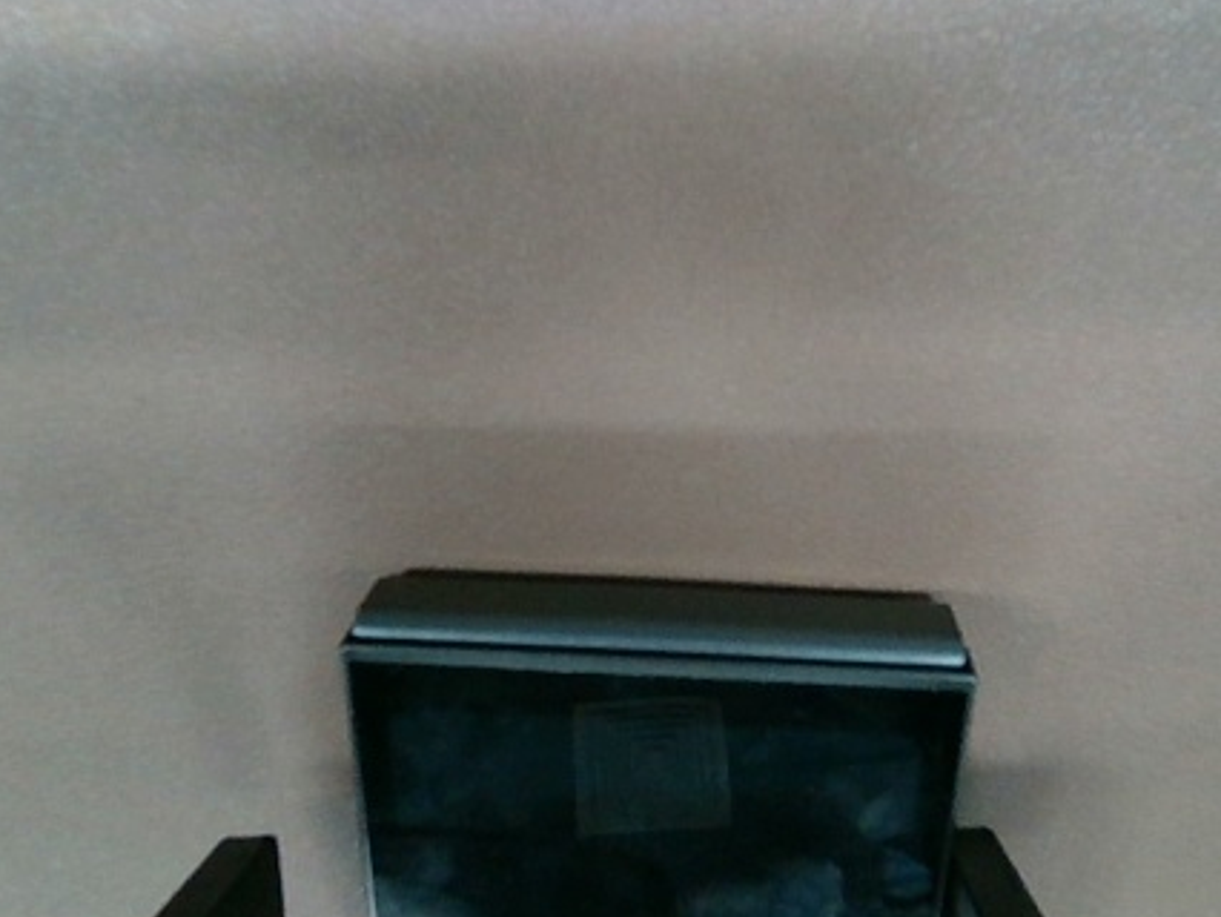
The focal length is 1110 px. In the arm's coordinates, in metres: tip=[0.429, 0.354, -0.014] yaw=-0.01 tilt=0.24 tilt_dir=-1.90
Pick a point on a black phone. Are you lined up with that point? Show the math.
Black phone: at (654, 878)
Going straight down, the gripper lands at: (610, 852)
Offset right in the image ≈ 0.009 m
Offset up in the image ≈ 0.015 m, ignoring height (the point only appears below the landing spot because of the viewpoint)
Image right, in the arm's axes = (cos(yaw), sin(yaw)) = (cos(-0.01), sin(-0.01)) = (1.000, -0.010)
Image up, in the arm's axes = (-sin(yaw), cos(yaw)) = (0.010, 1.000)
Move = offset right × image right + offset up × image up = 0.009 × (1.000, -0.010) + 0.015 × (0.010, 1.000) = (0.009, 0.015) m
Target = tip + move = (0.429, 0.354) + (0.009, 0.015) = (0.438, 0.369) m
Distance to move = √(0.009² + 0.015²) = 0.017 m
Lined up (within 0.02 m)? 0.017 < 0.02, so yes
